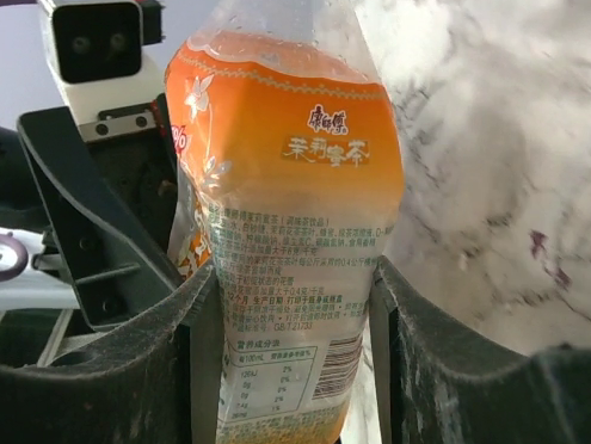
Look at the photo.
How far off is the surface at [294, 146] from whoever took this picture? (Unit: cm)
Approximately 10.8 cm
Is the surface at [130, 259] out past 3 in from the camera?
Yes
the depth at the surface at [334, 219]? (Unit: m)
Approximately 0.114 m
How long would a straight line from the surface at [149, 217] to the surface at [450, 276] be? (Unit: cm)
Approximately 14.7 cm
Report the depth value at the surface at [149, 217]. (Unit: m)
Approximately 0.237 m
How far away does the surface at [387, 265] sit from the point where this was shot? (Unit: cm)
Approximately 13.2 cm
